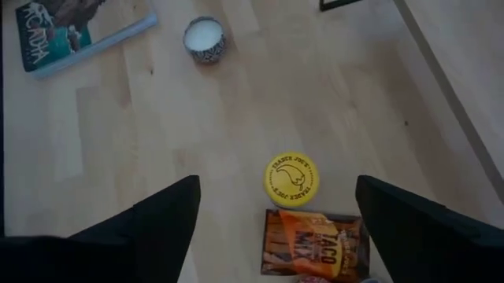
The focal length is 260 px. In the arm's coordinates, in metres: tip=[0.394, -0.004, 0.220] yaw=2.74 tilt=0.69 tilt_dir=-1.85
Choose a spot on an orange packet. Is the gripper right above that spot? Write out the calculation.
Orange packet: at (316, 243)
Spot straight below the gripper: (280, 206)
Offset right in the image ≈ 0.040 m
Offset up in the image ≈ -0.035 m
Image right, in the arm's axes = (cos(yaw), sin(yaw)) = (cos(2.74), sin(2.74)) = (-0.920, 0.391)
Image up, in the arm's axes = (-sin(yaw), cos(yaw)) = (-0.391, -0.920)
Move = offset right × image right + offset up × image up = 0.040 × (-0.920, 0.391) + (-0.035) × (-0.391, -0.920) = (-0.023, 0.048) m
Goal = tip + move = (0.394, -0.004) + (-0.023, 0.048) = (0.371, 0.044) m
Distance to move = √((-0.023)² + 0.048²) = 0.053 m
Lined up (within 0.02 m)? 0.053 ≥ 0.02, so no
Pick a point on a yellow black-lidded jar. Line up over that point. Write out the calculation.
Yellow black-lidded jar: at (291, 179)
Spot straight below the gripper: (280, 206)
Offset right in the image ≈ 0.010 m
Offset up in the image ≈ 0.022 m
Image right, in the arm's axes = (cos(yaw), sin(yaw)) = (cos(2.74), sin(2.74)) = (-0.920, 0.391)
Image up, in the arm's axes = (-sin(yaw), cos(yaw)) = (-0.391, -0.920)
Move = offset right × image right + offset up × image up = 0.010 × (-0.920, 0.391) + 0.022 × (-0.391, -0.920) = (-0.018, -0.016) m
Goal = tip + move = (0.394, -0.004) + (-0.018, -0.016) = (0.376, -0.020) m
Distance to move = √((-0.018)² + (-0.016)²) = 0.024 m
Lined up already (within 0.02 m)? 0.024 ≥ 0.02, so no
